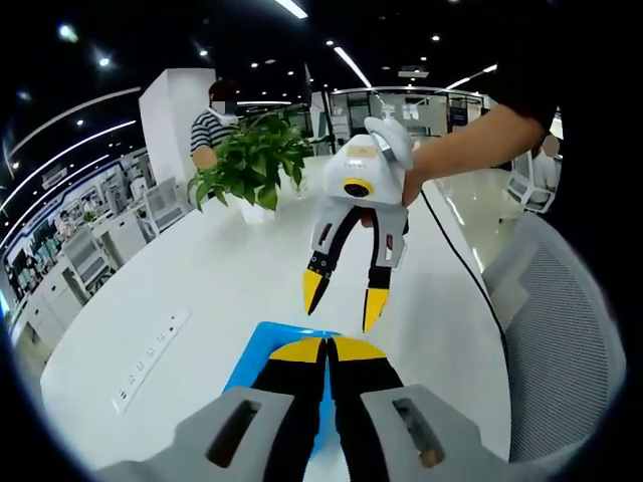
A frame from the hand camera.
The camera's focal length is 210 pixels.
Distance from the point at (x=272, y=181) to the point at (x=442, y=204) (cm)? 55.4 cm
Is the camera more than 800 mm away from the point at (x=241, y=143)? no
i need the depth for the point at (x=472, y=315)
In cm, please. 27.4 cm
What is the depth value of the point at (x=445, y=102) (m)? 4.344 m
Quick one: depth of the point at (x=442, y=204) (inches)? 25.1 in
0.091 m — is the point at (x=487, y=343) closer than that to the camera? no
